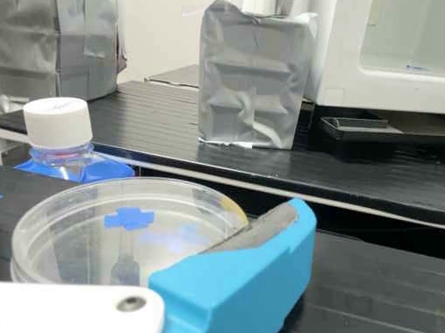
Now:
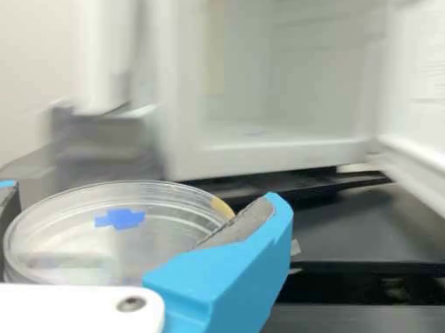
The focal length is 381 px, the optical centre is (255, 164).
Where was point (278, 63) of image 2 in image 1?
out of view
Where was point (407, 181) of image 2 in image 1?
out of view
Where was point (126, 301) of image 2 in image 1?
on the gripper
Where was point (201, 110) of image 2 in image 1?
[369, 27]
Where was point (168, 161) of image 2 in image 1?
[321, 83]
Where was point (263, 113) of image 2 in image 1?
[417, 47]
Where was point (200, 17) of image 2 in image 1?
out of view
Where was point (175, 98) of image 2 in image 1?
[344, 8]
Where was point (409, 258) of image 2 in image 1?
out of view
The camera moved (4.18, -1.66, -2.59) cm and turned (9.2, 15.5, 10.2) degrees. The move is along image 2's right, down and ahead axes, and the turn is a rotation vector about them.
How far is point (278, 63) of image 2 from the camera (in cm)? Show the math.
Match in image 1: out of view, so can't triangulate
Depth by eye: about 71.2 cm
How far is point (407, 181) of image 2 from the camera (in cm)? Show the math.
Match in image 1: out of view, so can't triangulate
Depth by eye: about 44.0 cm
